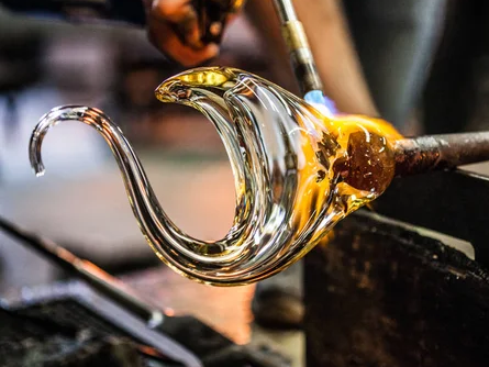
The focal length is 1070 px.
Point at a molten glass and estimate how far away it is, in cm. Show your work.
Pixel: (264, 167)
Edge pixels: (33, 164), (392, 177)
Span in pixels = √((392 - 33)² + (177 - 164)²) = 359 px
True span ≈ 29.6 cm
Distance from the camera = focal length × true span / span in pixels = 1070 × 29.6 / 359 = 88.2 cm
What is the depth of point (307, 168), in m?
0.866
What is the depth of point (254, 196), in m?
0.875
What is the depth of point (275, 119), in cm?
86.3
